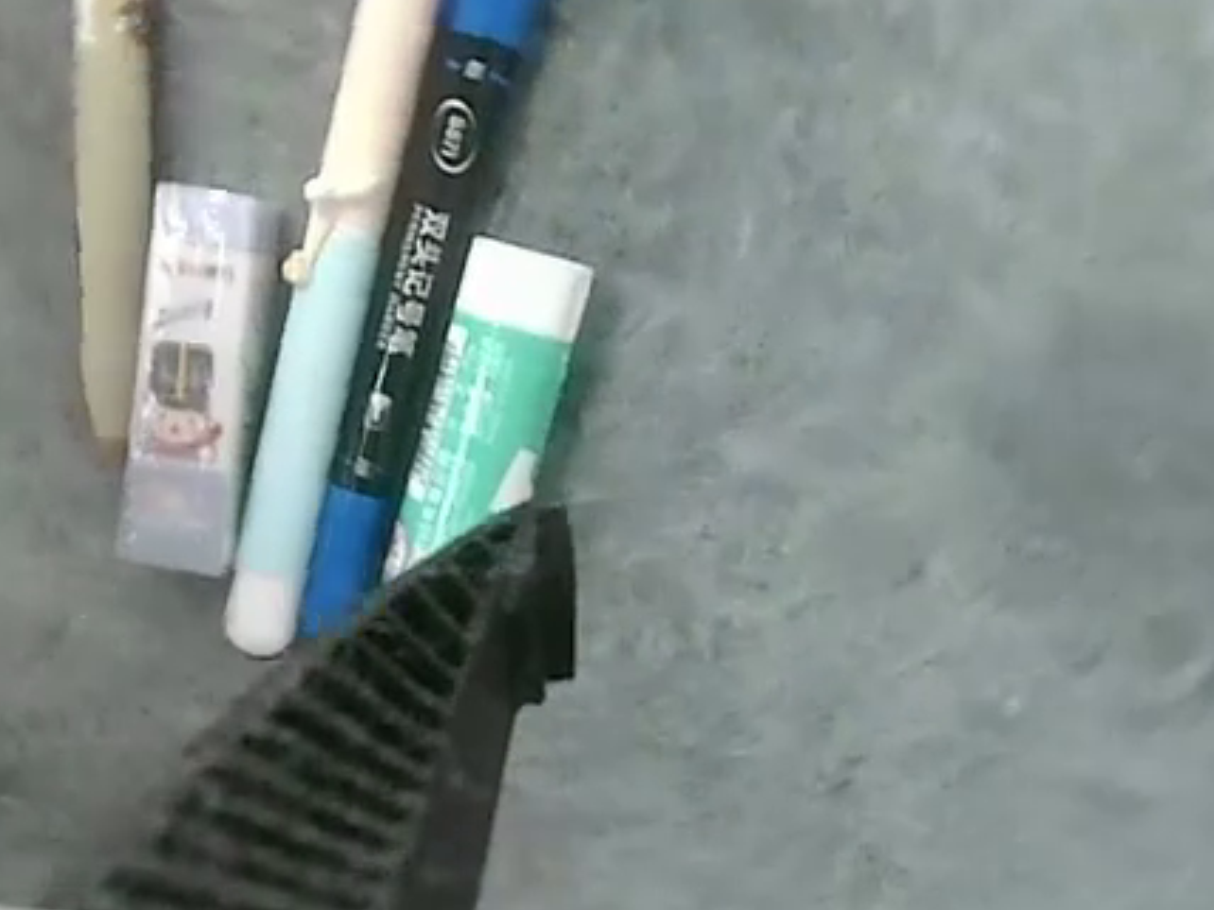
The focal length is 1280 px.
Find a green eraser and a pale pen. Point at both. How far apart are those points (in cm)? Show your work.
Green eraser: at (483, 403), depth ≈ 19.2 cm
Pale pen: at (355, 219), depth ≈ 19.4 cm
Gap in the image plane ≈ 3.4 cm
Depth gap = 19.4 - 19.2 = 0.2 cm
Total distance = sqrt(gap in the image plane^2 + depth gap^2) = sqrt(3.4^2 + 0.2^2) = 3.4 cm
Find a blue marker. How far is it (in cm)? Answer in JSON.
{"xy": [455, 191], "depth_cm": 19.5}
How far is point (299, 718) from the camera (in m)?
0.101
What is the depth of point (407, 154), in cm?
19.5
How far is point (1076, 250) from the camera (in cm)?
20.1
